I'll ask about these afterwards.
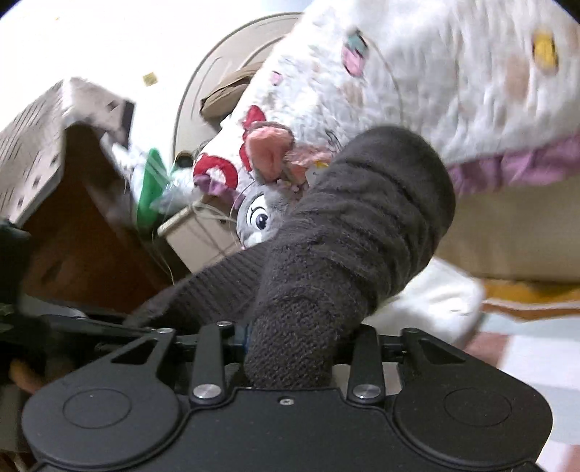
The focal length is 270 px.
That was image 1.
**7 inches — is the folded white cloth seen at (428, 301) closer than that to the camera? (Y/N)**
N.

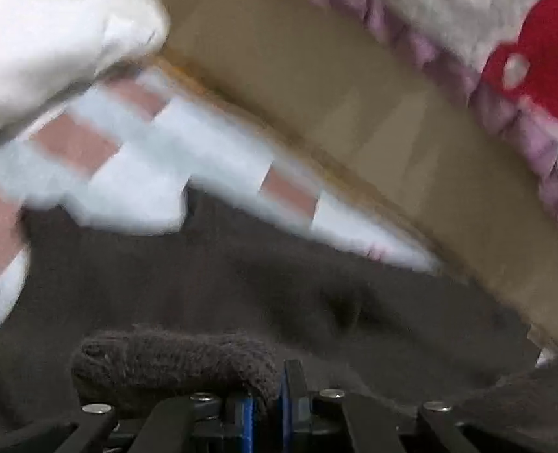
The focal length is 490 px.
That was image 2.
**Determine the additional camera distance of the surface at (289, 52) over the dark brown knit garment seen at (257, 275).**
The gap is 8.9 inches.

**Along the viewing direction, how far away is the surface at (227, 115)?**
It's about 23.2 inches away.

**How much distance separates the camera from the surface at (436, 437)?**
The surface at (436, 437) sits about 3.2 inches away.

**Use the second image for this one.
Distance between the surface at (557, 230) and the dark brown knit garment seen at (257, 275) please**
My estimate is 19.0 inches.

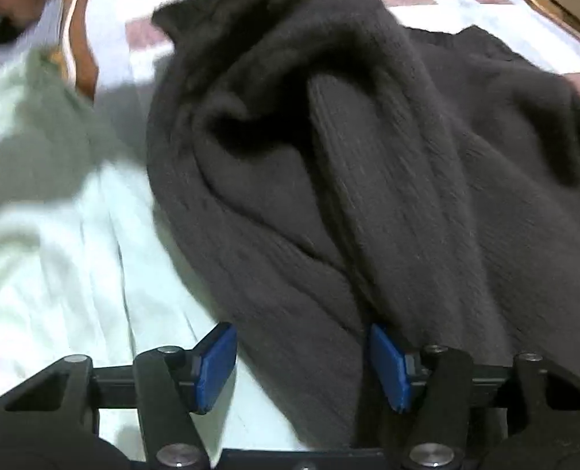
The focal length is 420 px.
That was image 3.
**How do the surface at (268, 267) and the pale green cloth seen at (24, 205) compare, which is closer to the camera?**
I'd say the surface at (268, 267).

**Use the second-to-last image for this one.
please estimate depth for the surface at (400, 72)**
Its depth is about 22.5 inches.

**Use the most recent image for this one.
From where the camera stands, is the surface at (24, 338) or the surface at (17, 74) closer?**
Pretty sure it's the surface at (24, 338).

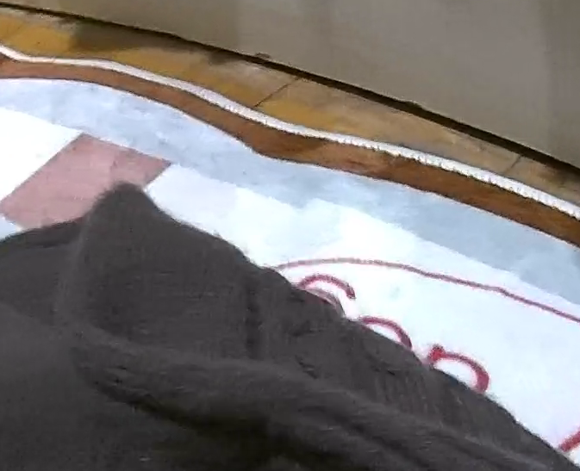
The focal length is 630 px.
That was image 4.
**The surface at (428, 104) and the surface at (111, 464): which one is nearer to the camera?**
The closer one is the surface at (111, 464).

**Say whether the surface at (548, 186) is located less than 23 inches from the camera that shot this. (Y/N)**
Y.

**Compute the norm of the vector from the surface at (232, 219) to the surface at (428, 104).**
Approximately 4.5 inches.

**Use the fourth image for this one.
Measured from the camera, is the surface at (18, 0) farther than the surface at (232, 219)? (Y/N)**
Y.

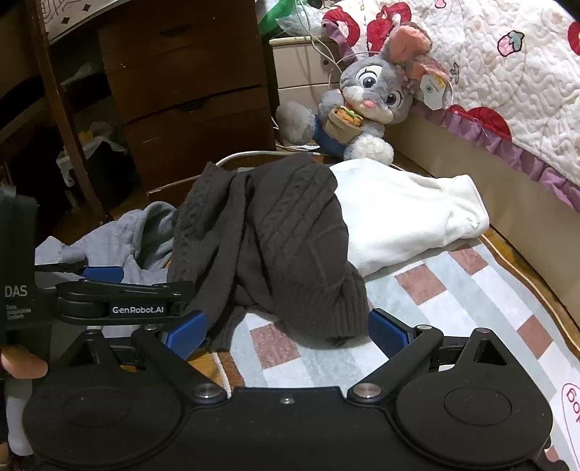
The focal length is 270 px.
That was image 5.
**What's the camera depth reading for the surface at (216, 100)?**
I'd say 20.7 inches.

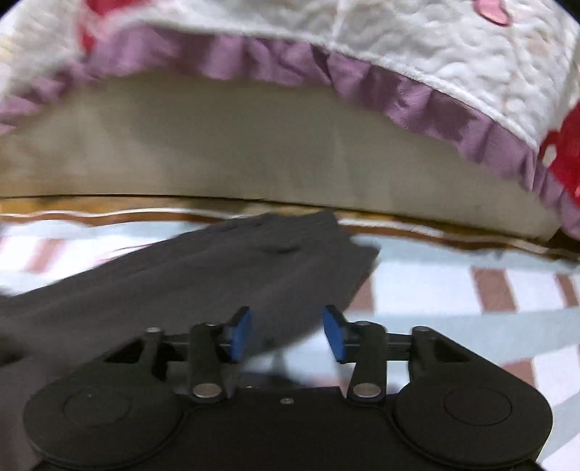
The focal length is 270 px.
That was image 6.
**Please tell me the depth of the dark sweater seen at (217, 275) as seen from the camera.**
Its depth is about 9.8 inches.

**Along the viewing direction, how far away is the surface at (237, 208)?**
Roughly 13.6 inches from the viewpoint.

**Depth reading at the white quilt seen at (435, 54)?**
Looks like 7.1 inches.

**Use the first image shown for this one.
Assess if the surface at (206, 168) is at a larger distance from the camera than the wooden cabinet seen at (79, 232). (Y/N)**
Y.

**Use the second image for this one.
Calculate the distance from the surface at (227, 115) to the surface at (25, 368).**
Straight line: 16.8 inches.

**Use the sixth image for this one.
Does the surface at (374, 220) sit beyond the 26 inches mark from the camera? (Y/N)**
N.

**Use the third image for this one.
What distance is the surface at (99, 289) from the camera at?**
Depth: 7.1 inches.

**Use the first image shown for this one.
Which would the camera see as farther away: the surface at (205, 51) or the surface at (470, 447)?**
The surface at (205, 51) is the farther one.

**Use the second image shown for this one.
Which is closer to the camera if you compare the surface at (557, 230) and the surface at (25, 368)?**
Pretty sure it's the surface at (25, 368).

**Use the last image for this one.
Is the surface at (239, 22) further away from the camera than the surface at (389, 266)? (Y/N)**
N.

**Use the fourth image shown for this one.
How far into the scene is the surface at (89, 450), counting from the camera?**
Roughly 5.6 inches.

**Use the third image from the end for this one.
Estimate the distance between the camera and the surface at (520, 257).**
I'd estimate 9.0 inches.

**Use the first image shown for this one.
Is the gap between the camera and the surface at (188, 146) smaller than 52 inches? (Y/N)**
Y.

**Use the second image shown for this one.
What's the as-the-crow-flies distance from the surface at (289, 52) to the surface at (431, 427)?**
About 22.3 inches, straight-line.

